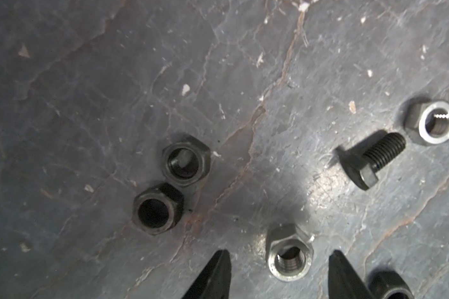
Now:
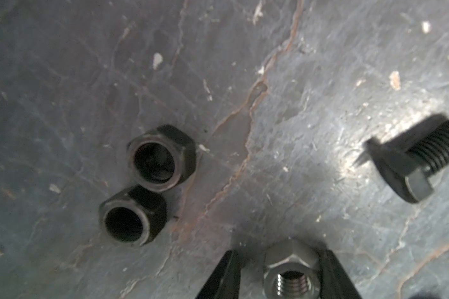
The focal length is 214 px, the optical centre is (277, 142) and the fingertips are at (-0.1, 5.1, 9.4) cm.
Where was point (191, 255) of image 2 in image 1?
[201, 242]
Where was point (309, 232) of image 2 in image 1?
[296, 219]
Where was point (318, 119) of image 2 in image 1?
[301, 133]
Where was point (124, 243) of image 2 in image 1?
[150, 229]
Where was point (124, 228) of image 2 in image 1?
[154, 216]
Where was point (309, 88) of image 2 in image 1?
[295, 111]
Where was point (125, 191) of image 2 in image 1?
[154, 187]
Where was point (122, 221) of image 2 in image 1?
[153, 210]
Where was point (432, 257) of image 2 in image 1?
[385, 236]
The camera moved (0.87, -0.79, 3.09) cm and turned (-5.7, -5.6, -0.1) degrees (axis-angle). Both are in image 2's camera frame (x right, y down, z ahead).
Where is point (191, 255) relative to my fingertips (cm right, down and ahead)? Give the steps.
Same point in image 1: (201, 242)
Lens distortion: small
Without the rotation = (201, 242) rotated by (5.7, 5.6, 0.1) degrees = (226, 215)
Disparity in y = 215 - 255 = -40 px
Pixels from centre = 215 - 142 = 73 px
Depth = (focal length * move down - pixels from centre * move ahead) / disparity = (214 * (-0.79) - 73 * 3.09) / (-40) = (-169.06 - 225.57) / (-40) = -394.63 / (-40) = 9.9 cm
Right of the camera: about -4.0 cm
Down from the camera: about 4.9 cm
From the fingertips = (right, down, depth) - fingertips = (-4.0, 4.9, 9.9) - (-0.1, 5.1, 9.4) = (-3.9, -0.2, 0.5) cm
Between the fingers? maybe
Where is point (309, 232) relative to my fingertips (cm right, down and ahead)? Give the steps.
Same point in image 1: (296, 219)
Lens distortion: small
Without the rotation = (296, 219) rotated by (5.7, 5.6, 0.1) degrees = (316, 197)
Disparity in y = 197 - 232 = -35 px
Pixels from centre = 197 - 142 = 55 px
Depth = (focal length * move down - pixels from centre * move ahead) / disparity = (214 * (-0.79) - 55 * 3.09) / (-35) = (-169.06 - 169.95) / (-35) = -339.01 / (-35) = 9.7 cm
Right of the camera: about 1.5 cm
Down from the camera: about 3.8 cm
From the fingertips = (right, down, depth) - fingertips = (1.5, 3.8, 9.7) - (-0.1, 5.1, 9.4) = (1.6, -1.3, 0.3) cm
Between the fingers? maybe
